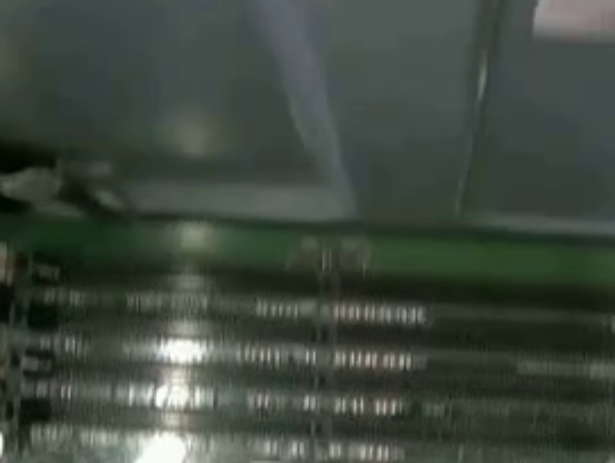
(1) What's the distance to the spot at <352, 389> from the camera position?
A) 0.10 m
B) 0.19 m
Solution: B)
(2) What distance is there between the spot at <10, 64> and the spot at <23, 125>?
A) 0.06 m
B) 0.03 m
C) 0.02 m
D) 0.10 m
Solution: B)
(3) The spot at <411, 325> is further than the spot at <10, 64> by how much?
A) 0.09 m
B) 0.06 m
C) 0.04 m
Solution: B)
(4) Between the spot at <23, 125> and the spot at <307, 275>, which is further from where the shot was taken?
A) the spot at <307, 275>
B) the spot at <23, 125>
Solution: A)
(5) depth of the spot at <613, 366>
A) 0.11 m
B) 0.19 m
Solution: B)
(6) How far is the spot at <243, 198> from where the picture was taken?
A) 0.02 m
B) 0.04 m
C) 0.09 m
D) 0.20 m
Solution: D)
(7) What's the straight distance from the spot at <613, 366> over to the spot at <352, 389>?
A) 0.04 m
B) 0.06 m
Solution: B)
